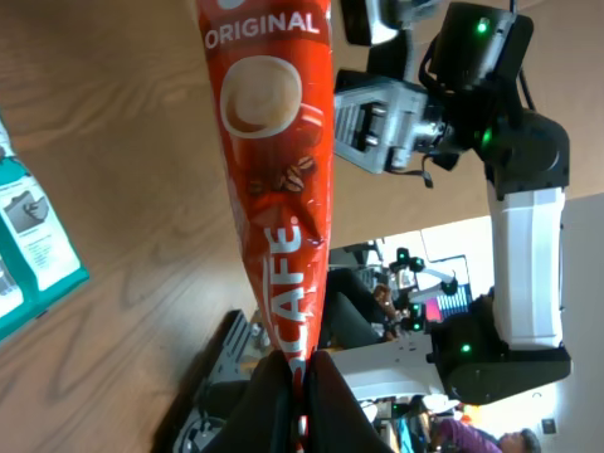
(1) How far is the point at (27,30) to the point at (307,341)? Answer in cm.
Solution: 56.4
(2) What's the distance to the point at (307,341) from the camera position? Answer in cm.
Solution: 8.3
(3) Tell me if the point at (393,111) is nearer to the camera than 60cm.
Solution: yes
(4) Taking depth into account, what's the distance between the point at (393,111) and the point at (482,62)? Answer in cm.
Solution: 11.0
(5) For the point at (482,62) and the point at (594,246), whose distance to the camera is larger?
Solution: point at (594,246)
(6) How far from the camera would you say the point at (199,317) is? Answer in cm.
Solution: 67.5
(7) How far do you reckon the point at (594,246) is from the point at (199,317)? Answer in cm.
Solution: 381.3
(8) distance from camera to the point at (27,30)? Answer in cm.
Solution: 46.8
